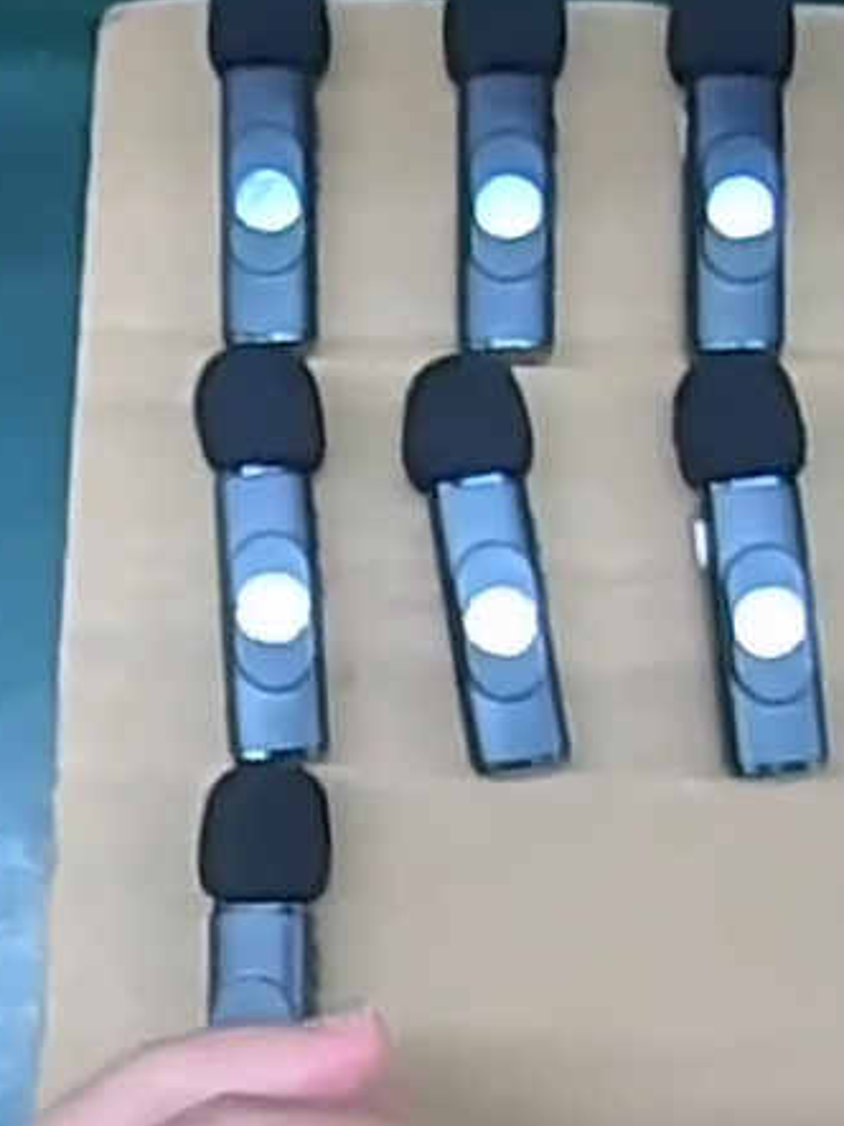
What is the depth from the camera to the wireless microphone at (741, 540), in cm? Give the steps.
Opposite edges: (732, 355), (765, 781)
Physical size across the line of sight: about 6.6 cm
Apparent size = sqrt((765 - 732)^2 + (781 - 355)^2) = 427 px
Focal length: about 1940 px
Distance = focal length * physical size / apparent size = 1940 * 6.6 / 427 = 30.0 cm
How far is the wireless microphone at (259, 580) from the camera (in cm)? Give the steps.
Opposite edges: (259, 347), (264, 762)
Physical size across the line of sight: about 6.5 cm
Apparent size = sqrt((264 - 259)^2 + (762 - 347)^2) = 415 px
Distance = focal length * physical size / apparent size = 1940 * 6.5 / 415 = 30.4 cm
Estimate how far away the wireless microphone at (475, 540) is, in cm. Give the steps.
Opposite edges: (457, 355), (507, 775)
Physical size across the line of sight: about 6.6 cm
Apparent size = sqrt((507 - 457)^2 + (775 - 355)^2) = 423 px
Distance = focal length * physical size / apparent size = 1940 * 6.6 / 423 = 30.3 cm
